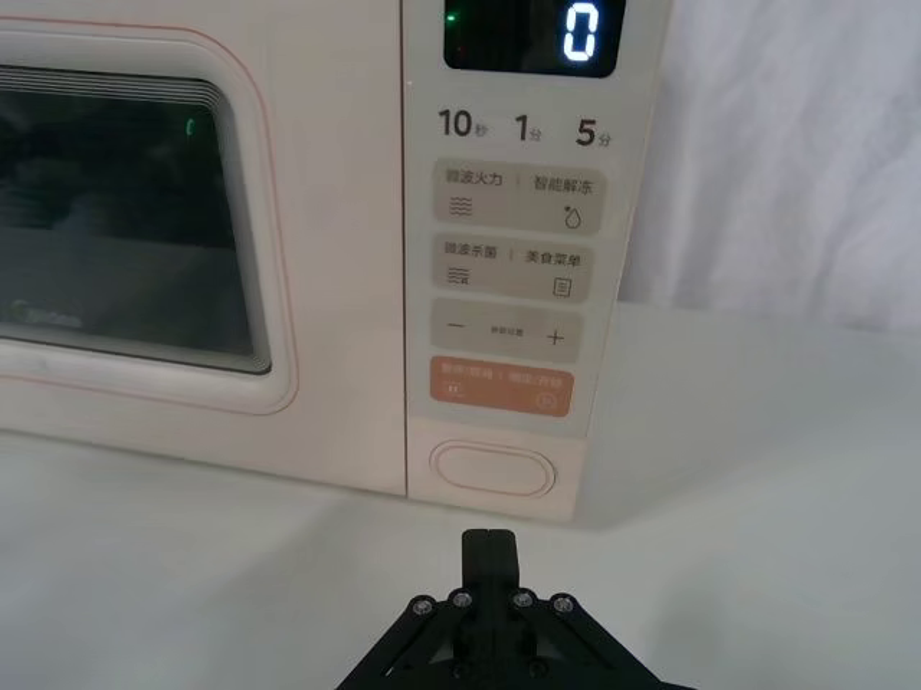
| lens-to-wide cream pill-shaped button distance (millimeters) | 257 |
| the wide cream pill-shaped button length estimate (millimeters) | 57 |
